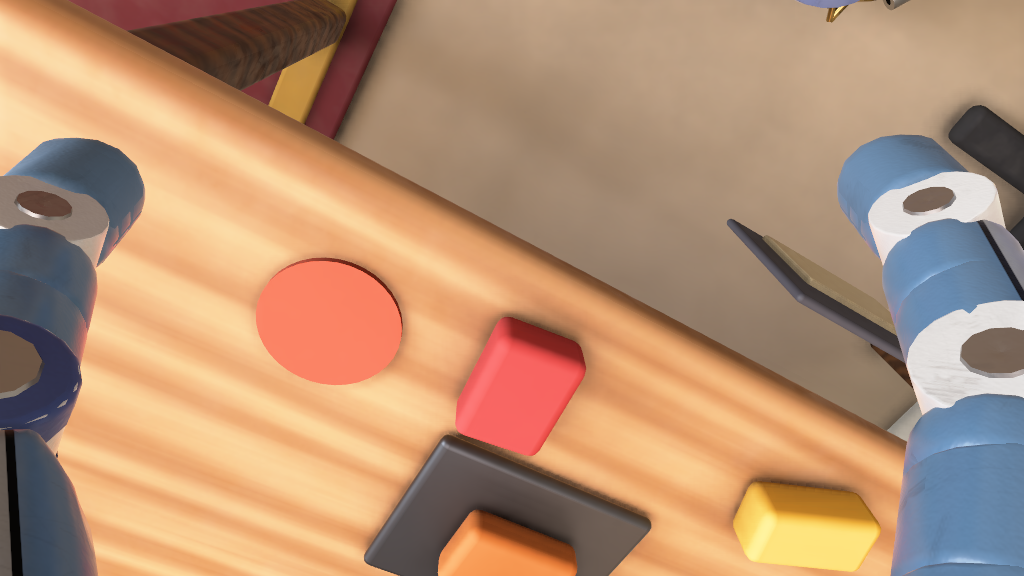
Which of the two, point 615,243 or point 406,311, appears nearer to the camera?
point 406,311

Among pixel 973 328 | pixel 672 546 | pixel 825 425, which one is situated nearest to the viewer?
pixel 973 328

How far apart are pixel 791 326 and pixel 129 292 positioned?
1.183 meters

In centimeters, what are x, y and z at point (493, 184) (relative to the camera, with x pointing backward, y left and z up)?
(-110.9, 3.2, 18.1)

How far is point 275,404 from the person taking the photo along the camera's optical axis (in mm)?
429

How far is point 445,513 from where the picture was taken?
462mm

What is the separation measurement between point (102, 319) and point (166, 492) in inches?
5.72

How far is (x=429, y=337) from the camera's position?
1.341ft

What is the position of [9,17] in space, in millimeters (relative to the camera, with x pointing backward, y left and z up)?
(-317, 252, 136)

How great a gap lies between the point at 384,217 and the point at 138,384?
0.207m

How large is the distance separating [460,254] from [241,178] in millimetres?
131

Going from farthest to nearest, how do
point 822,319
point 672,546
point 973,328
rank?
point 822,319 → point 672,546 → point 973,328

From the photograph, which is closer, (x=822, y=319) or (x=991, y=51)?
(x=991, y=51)

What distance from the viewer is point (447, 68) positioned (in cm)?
101.9

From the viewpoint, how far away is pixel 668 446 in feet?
1.500

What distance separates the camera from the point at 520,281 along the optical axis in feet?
1.290

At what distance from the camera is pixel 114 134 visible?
1.128ft

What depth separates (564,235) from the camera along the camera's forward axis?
1158mm

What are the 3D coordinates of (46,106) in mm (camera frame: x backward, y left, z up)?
(-336, 247, 96)

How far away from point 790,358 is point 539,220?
606 mm

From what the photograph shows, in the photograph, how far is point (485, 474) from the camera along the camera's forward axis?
0.446 meters

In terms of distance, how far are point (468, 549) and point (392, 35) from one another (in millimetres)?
816

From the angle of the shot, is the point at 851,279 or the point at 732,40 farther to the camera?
the point at 851,279
